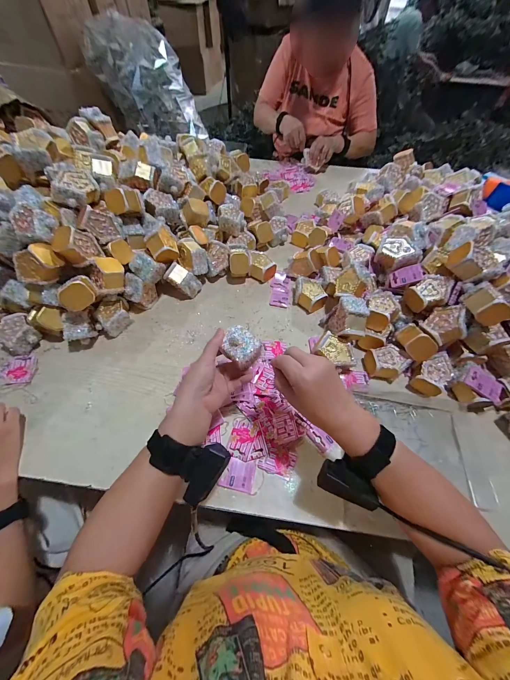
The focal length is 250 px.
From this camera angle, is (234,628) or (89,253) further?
(89,253)

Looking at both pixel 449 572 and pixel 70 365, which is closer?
pixel 449 572

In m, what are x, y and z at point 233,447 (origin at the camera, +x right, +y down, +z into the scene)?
(-0.037, 0.188, 0.442)

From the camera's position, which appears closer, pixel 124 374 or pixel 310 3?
pixel 124 374

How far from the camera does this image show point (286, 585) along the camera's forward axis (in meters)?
0.28

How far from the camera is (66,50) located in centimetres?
132.1

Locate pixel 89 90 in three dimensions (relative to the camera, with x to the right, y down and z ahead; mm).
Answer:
(-977, -1468, 1481)

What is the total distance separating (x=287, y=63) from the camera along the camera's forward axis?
0.92m

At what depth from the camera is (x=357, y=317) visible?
1.560ft

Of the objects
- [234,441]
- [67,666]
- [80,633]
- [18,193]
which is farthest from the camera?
[18,193]

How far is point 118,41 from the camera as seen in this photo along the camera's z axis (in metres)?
1.34

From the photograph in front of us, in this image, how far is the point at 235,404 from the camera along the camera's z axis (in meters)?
0.48

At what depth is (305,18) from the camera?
0.80 metres

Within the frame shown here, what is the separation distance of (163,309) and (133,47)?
181.4 cm

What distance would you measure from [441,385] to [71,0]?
230.3cm

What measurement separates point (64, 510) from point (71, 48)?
212.8 centimetres

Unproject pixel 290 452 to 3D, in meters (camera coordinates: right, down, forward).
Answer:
(0.062, 0.199, 0.445)

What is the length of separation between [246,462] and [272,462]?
4.5 centimetres

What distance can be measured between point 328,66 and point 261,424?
1183 millimetres

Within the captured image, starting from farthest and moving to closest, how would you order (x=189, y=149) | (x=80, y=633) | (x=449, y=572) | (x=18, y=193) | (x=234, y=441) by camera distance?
(x=189, y=149) > (x=18, y=193) > (x=234, y=441) > (x=449, y=572) > (x=80, y=633)

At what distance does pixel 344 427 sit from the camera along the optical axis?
12.00 inches

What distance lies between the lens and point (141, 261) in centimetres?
53.0

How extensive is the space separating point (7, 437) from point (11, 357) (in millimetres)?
193
